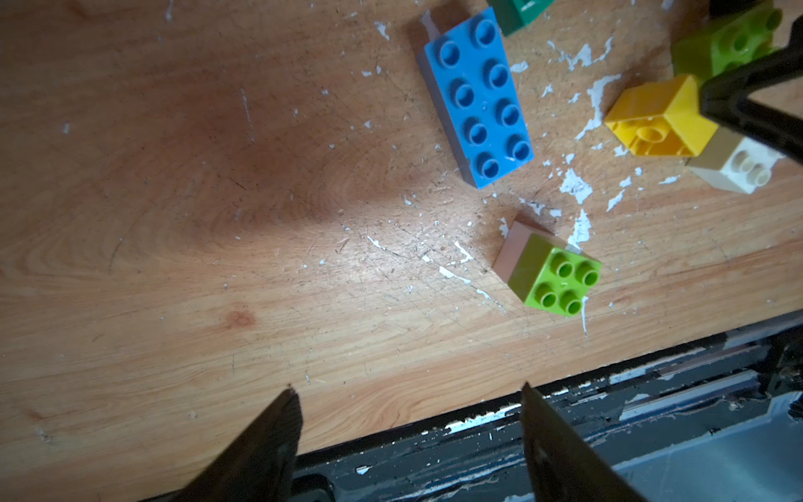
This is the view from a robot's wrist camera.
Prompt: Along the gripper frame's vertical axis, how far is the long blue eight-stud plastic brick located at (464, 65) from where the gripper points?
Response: It's 3.8 inches up.

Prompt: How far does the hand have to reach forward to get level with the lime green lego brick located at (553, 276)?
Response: Estimated 2.2 inches.

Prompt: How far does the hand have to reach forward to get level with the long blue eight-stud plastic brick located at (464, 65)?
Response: Estimated 3.0 inches.

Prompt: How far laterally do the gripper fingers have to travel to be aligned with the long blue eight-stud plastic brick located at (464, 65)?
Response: Just about 1.0 inches right.

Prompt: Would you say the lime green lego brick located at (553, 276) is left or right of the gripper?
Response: Right, judging by the image.

